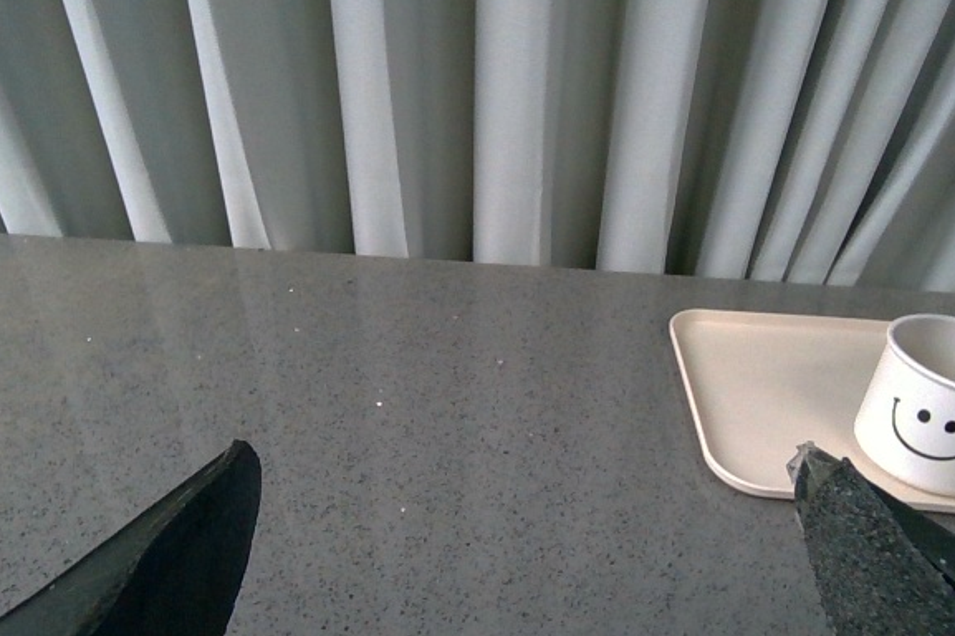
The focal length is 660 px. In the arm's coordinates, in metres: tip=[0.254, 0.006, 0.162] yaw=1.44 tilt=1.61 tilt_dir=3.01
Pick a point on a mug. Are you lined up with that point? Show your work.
Mug: at (931, 411)
Going straight down, the gripper lands: below the image
Offset right in the image ≈ 0.279 m
Offset up in the image ≈ 0.245 m
Image right, in the arm's axes = (cos(yaw), sin(yaw)) = (cos(1.44), sin(1.44)) = (0.130, 0.991)
Image up, in the arm's axes = (-sin(yaw), cos(yaw)) = (-0.991, 0.130)
Move = offset right × image right + offset up × image up = 0.279 × (0.130, 0.991) + 0.245 × (-0.991, 0.130) = (-0.207, 0.308) m
New position = tip + move = (0.254, 0.006) + (-0.207, 0.308) = (0.047, 0.314) m
Length of the move = √((-0.207)² + 0.308²) = 0.371 m
Lined up (within 0.02 m)? 0.371 ≥ 0.02, so no
